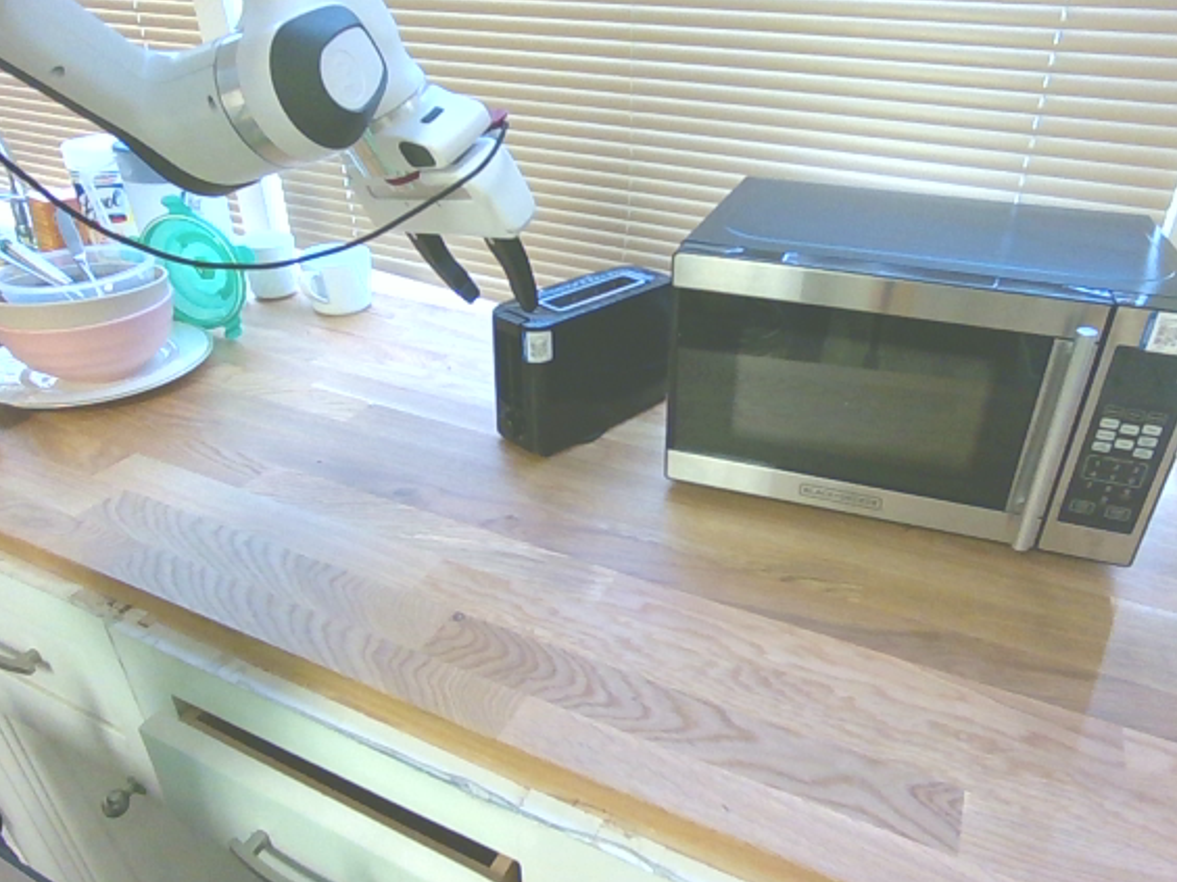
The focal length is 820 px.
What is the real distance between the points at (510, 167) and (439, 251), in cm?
16.0
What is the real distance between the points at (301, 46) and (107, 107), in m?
0.13
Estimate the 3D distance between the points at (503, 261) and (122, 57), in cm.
30.9
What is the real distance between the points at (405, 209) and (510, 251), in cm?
10.6
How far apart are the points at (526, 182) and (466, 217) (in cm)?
6.4
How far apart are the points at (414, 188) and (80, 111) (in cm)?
24.6
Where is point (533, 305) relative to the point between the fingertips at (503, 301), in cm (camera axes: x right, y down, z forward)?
3.3, 0.9, -3.5
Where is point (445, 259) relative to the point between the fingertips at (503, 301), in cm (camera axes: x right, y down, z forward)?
-5.4, -3.8, -1.6
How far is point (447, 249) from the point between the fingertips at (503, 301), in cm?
7.2
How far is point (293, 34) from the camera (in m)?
0.52
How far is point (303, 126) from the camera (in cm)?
53.9
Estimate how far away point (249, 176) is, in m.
0.59
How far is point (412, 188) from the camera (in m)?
0.71
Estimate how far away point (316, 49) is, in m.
0.53
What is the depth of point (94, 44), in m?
0.52
